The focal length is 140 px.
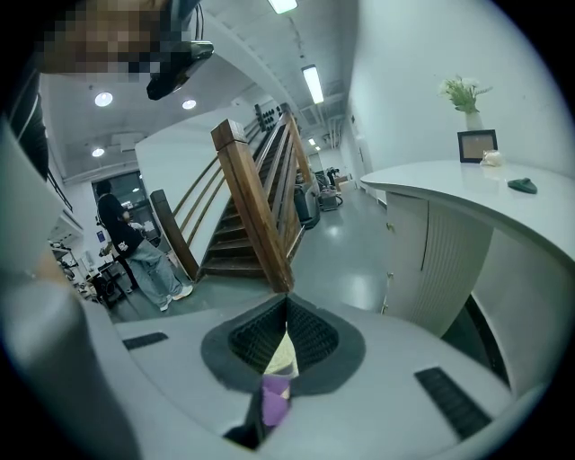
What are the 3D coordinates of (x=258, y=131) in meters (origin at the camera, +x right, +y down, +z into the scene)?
(-0.940, -3.012, 3.715)

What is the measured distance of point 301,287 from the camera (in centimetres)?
105.6

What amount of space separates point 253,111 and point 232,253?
15.737ft

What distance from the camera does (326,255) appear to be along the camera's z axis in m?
1.37

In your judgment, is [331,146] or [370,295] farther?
[331,146]

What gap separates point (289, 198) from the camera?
5.734 ft

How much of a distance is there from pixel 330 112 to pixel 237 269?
4.09 metres

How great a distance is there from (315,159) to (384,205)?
371.4cm

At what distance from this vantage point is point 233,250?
158.1cm

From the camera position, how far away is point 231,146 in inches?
27.00

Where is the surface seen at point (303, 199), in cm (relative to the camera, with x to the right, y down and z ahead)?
(22.2, -40.7, 198.1)

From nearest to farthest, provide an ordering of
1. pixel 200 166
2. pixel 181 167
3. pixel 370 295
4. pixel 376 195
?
pixel 370 295
pixel 181 167
pixel 200 166
pixel 376 195

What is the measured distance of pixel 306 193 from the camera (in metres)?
2.02

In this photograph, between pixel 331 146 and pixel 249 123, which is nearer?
pixel 249 123

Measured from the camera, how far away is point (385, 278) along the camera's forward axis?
0.84 metres

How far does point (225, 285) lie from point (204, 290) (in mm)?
298

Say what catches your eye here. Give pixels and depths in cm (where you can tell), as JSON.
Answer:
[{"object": "wooden staircase", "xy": [256, 207], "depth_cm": 80.0}, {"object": "person", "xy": [135, 248]}]

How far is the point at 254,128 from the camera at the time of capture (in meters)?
3.50
